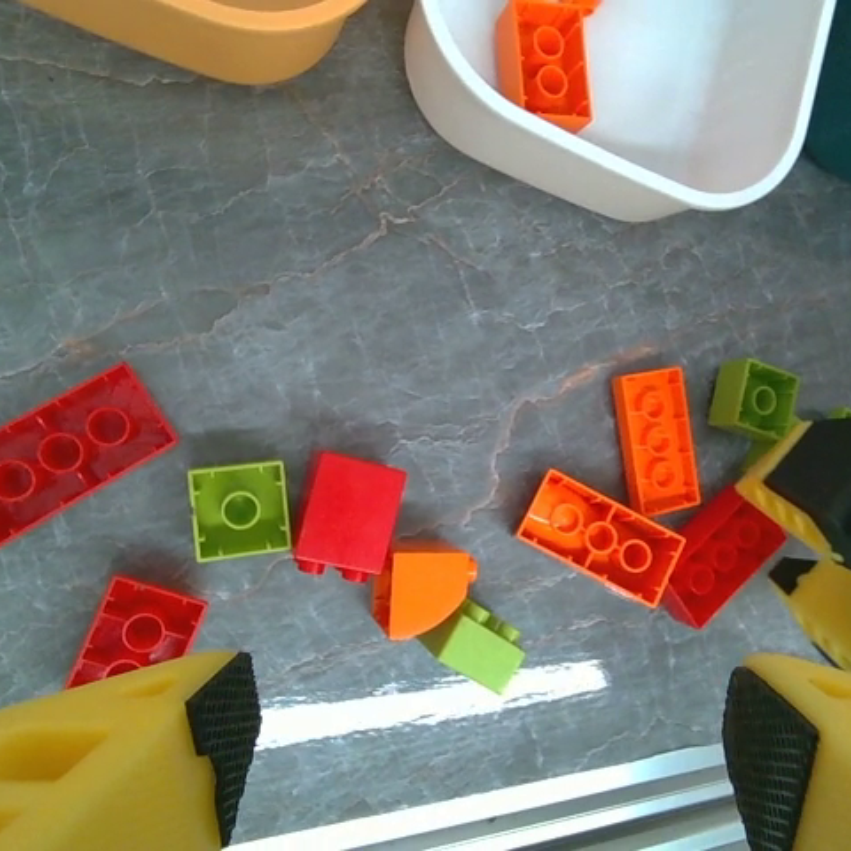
How far should the orange tub at (252,43) move left/right, up/down and forward/back, in the camera's frame, to reach where the lime green brick at (240,515) is?
A. 1 centimetre left; 15 centimetres up; 3 centimetres forward B. 1 centimetre left; 15 centimetres down; 3 centimetres forward
B. 1 centimetre left; 15 centimetres down; 3 centimetres forward
Does the lime green brick at (240,515) have a width smaller than 1.7 centimetres?
A. No B. Yes
A. No
